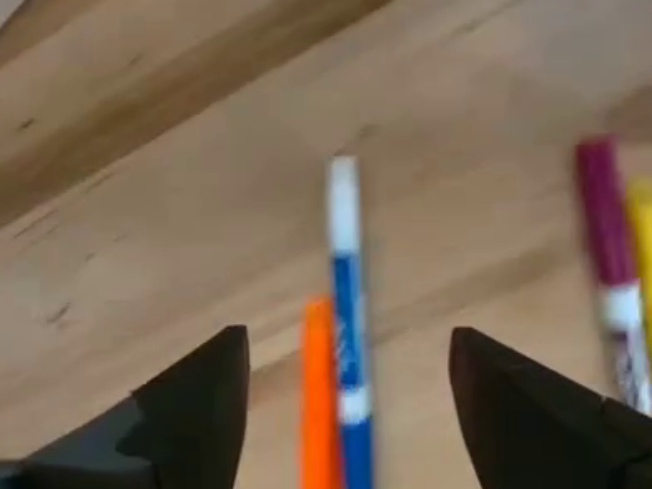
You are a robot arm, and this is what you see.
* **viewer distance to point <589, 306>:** 18.0 cm
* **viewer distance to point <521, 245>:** 17.7 cm
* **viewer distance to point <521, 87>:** 16.5 cm
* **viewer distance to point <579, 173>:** 16.9 cm
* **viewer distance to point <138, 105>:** 17.4 cm
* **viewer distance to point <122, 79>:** 17.2 cm
